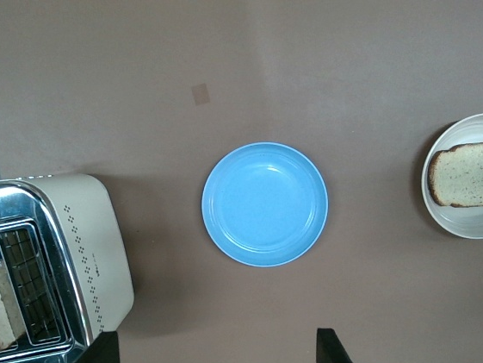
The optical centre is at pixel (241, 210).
**Question:** In the camera's frame, with x forward, y right, z down, what is the (x, y, z) position of the toaster in mm?
**Answer:** 369, -216, 20

